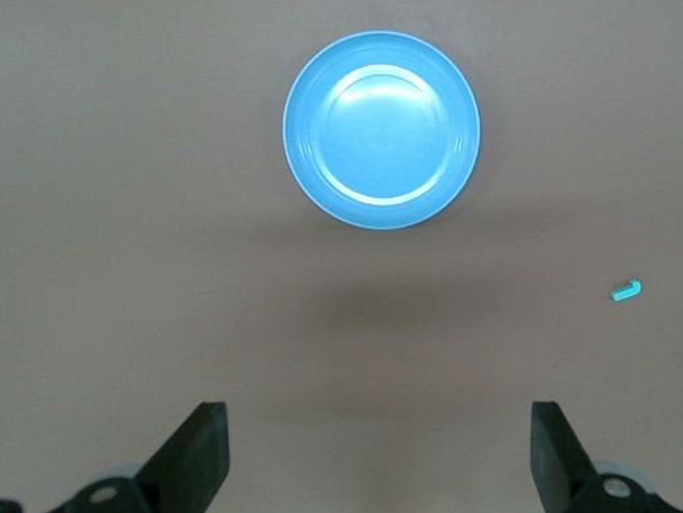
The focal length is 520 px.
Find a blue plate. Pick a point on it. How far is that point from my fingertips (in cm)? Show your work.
Where the fingertips would meet: at (381, 413), depth ≈ 16.4 cm
Blue plate: at (380, 126), depth ≈ 53.2 cm
Ahead = object depth - fingertip depth = 53.2 - 16.4 = 36.8 cm
Right of the fingertips ≈ -2.3 cm
Down from the fingertips ≈ -15.7 cm
Distance = sqrt(ahead^2 + right^2 + down^2) = sqrt(36.8^2 + (-2.3)^2 + (-15.7)^2) = 40.1 cm
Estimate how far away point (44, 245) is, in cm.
55.2
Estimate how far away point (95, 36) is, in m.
0.512
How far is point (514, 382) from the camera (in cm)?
59.9
